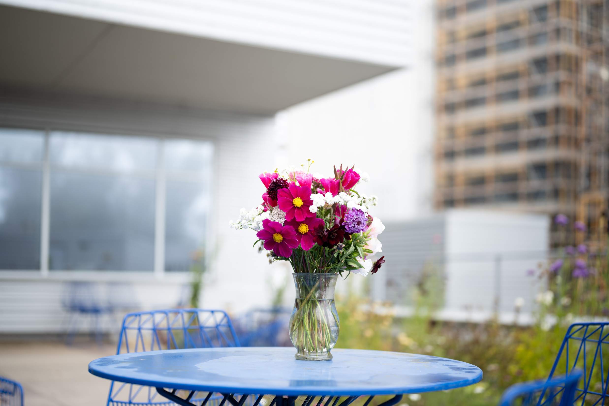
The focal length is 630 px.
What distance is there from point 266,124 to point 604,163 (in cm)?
2586

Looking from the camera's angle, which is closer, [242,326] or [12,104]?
[242,326]

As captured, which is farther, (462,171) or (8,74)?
(462,171)

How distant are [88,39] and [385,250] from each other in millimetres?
10209

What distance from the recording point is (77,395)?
4605 mm

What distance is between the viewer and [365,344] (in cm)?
539

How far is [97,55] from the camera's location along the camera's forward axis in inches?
239

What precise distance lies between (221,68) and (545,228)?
10.9 meters

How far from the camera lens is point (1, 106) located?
721cm

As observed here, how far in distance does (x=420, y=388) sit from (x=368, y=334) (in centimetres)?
397

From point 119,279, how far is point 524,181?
102 ft

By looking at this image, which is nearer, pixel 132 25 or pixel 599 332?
pixel 599 332

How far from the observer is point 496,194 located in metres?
36.4

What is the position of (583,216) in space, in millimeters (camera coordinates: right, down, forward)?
(13293, 627, 30141)

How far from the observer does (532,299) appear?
5.50m

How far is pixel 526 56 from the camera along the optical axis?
118 feet

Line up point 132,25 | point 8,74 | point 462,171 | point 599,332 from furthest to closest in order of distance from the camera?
point 462,171
point 8,74
point 132,25
point 599,332

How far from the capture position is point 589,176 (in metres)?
31.2

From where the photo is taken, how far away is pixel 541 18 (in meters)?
36.3

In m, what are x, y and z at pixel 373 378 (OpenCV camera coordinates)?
(0.19, 0.48, 1.72)

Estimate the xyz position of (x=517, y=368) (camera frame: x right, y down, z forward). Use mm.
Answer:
(1601, 1247, 4758)

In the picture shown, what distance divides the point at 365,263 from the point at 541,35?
37.3 m

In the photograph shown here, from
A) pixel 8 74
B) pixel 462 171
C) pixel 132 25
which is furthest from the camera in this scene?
pixel 462 171
